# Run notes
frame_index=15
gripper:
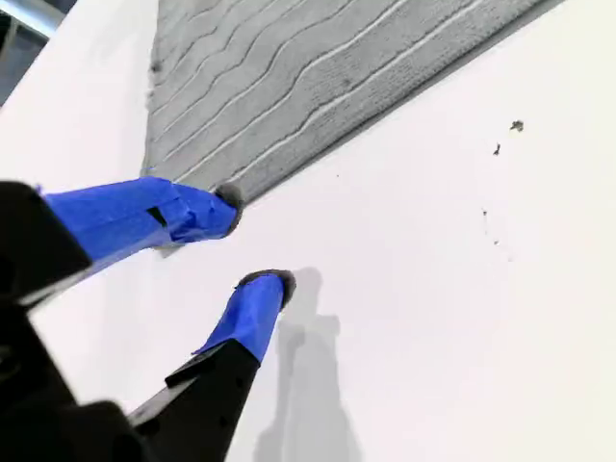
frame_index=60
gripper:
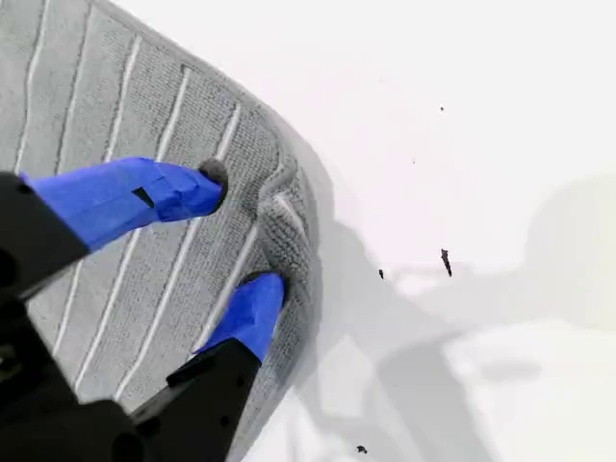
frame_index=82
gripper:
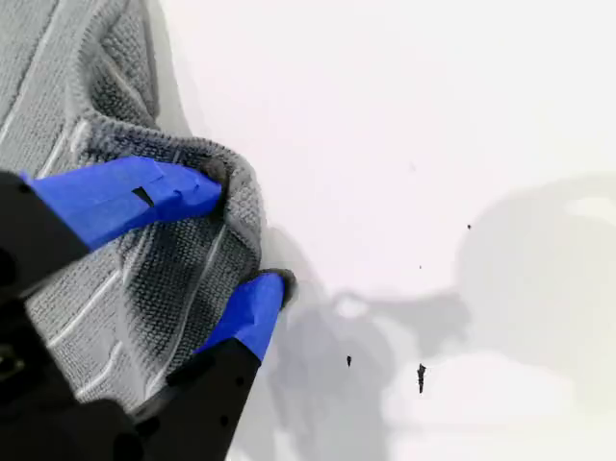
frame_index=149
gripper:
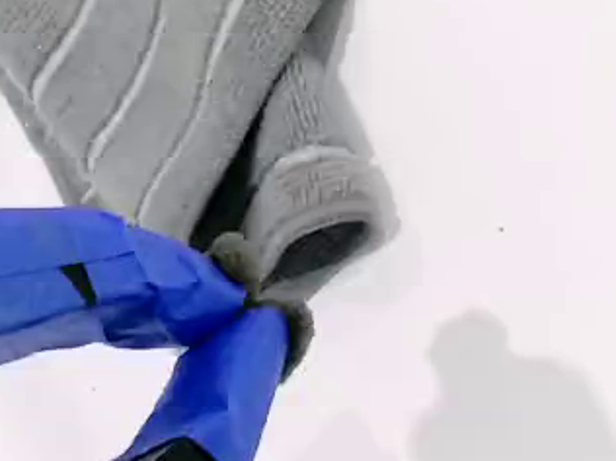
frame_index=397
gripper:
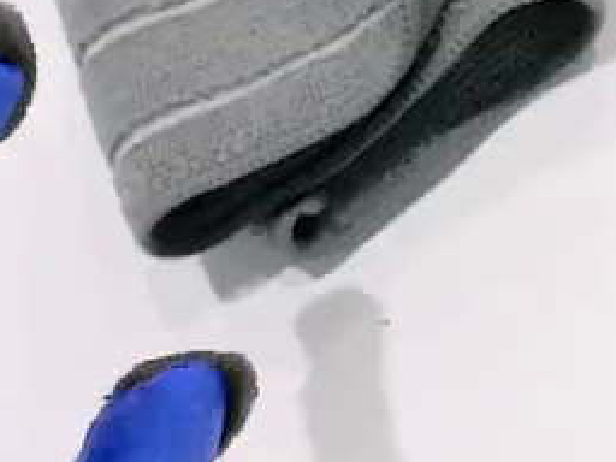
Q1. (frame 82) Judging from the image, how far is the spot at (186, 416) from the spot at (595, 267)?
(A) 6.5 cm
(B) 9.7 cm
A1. B

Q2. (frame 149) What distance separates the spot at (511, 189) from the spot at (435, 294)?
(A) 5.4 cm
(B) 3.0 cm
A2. B

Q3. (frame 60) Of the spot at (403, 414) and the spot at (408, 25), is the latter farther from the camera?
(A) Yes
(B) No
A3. B

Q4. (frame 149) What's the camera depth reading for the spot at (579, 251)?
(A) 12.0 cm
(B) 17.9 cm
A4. B

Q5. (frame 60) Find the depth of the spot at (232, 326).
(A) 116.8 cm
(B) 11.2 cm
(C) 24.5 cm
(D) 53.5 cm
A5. B

